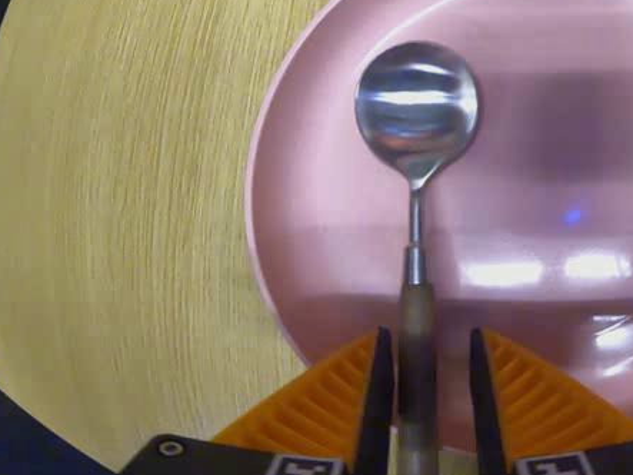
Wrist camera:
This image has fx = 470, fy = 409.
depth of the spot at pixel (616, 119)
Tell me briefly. 13.1 cm.
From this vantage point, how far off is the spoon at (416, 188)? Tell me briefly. Roughly 16.1 cm.
